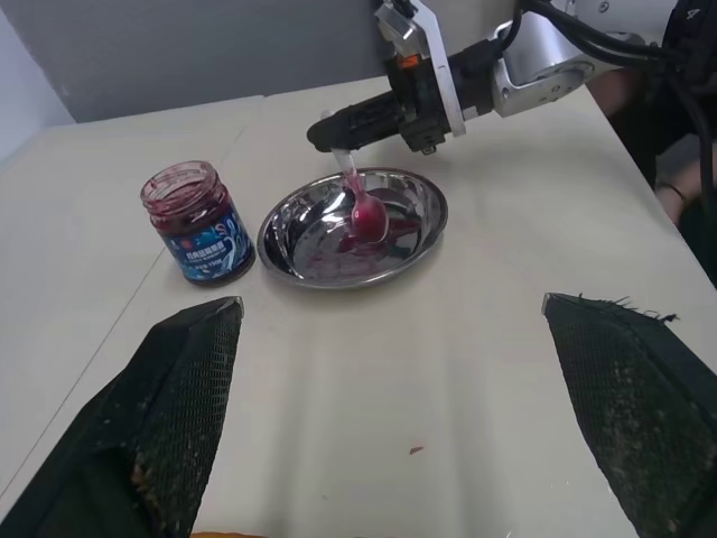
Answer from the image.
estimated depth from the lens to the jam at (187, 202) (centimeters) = 29
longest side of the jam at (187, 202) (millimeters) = 88
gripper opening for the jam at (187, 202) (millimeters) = 54
